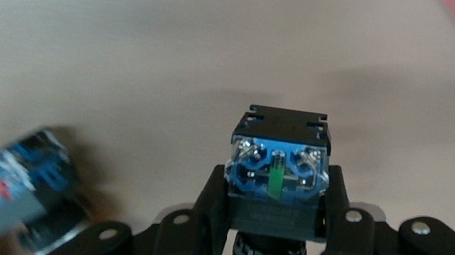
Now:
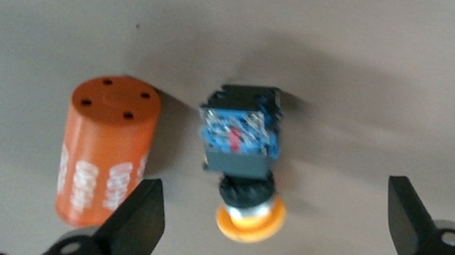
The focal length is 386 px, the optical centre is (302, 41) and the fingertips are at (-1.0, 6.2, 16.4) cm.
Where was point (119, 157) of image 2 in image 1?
out of view
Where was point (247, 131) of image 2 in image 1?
[5, 175]
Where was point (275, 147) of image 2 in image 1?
[54, 176]
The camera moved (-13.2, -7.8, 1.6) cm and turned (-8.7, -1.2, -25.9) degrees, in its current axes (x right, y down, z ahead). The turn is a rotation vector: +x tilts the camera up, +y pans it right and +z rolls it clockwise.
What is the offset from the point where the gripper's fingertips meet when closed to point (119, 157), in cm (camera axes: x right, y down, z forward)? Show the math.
In image 1: out of view, so can't triangulate
Depth: about 20.7 cm
Right of the camera = (x - centre x) * depth / focal length = (119 - 302) * 20.7 / 386 = -9.8 cm
Down from the camera = (y - centre y) * depth / focal length = (157 - 41) * 20.7 / 386 = 6.2 cm
From the fingertips = (right, down, depth) - fingertips = (-9.8, 6.2, 20.7) - (-1.0, 6.2, 16.4) = (-8.8, 0.0, 4.3) cm
Between the fingers? no
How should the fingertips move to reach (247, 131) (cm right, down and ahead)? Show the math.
In image 1: (5, 175)
Lens distortion: small
With the camera's turn undone = (5, 175) rotated by (8.7, 1.2, 25.9) degrees = (7, -22)
Parallax in x = 7 - 247 = -240 px
Pixels from centre = 7 - 302 = -295 px
Depth = (focal length * move right - pixels from centre * move ahead) / parallax = (386 * (-13.2) - (-295) * 1.6) / (-240) = (-5095.2 - (-472)) / (-240) = -4623.2 / (-240) = 19.3 cm
Right of the camera = (x - centre x) * depth / focal length = (247 - 302) * 19.3 / 386 = -2.8 cm
Down from the camera = (y - centre y) * depth / focal length = (131 - 41) * 19.3 / 386 = 4.5 cm
From the fingertips = (right, down, depth) - fingertips = (-2.8, 4.5, 19.3) - (-1.0, 6.2, 16.4) = (-1.8, -1.7, 2.9) cm
Between the fingers? no
